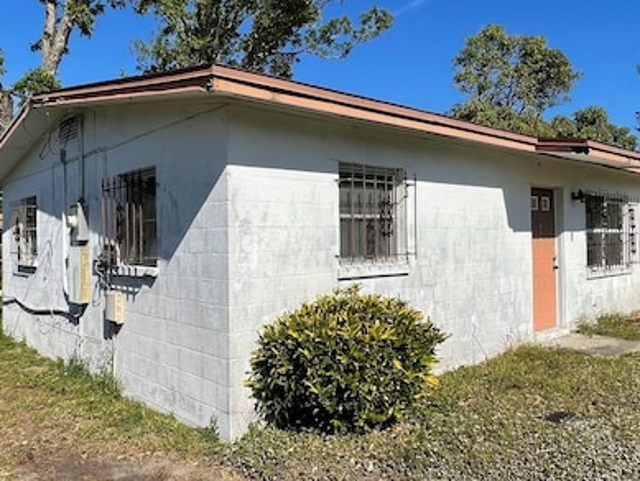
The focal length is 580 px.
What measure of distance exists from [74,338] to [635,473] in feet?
19.6

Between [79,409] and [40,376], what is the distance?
5.46ft

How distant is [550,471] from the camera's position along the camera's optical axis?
3.98 meters

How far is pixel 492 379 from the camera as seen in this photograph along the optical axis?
20.5 ft

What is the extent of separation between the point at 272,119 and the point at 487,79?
2616 centimetres

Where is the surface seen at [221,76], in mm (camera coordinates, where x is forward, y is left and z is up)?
(3992, 691, 1140)

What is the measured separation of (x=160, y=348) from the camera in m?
5.35

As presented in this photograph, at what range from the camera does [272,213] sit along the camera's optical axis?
15.7ft

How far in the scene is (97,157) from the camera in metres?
6.55

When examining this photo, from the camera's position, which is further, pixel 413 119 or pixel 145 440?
pixel 413 119

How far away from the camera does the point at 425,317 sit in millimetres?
6325

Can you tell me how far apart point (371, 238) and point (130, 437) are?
113 inches

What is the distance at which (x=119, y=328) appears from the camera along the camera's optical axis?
610cm

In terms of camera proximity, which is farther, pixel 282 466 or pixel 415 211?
pixel 415 211

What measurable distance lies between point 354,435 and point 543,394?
2.22 meters

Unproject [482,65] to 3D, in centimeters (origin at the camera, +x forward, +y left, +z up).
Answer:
(2856, -788, 853)

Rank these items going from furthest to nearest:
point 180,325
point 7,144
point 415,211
point 7,144, point 415,211, point 180,325

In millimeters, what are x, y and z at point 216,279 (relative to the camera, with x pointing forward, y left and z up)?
(4590, 827, -305)

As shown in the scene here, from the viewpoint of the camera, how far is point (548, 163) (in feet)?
28.0

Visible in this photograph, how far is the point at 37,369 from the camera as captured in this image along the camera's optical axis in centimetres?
731

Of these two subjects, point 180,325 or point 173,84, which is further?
point 180,325

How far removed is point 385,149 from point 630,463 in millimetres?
3345

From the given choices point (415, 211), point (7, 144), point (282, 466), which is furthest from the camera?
point (7, 144)
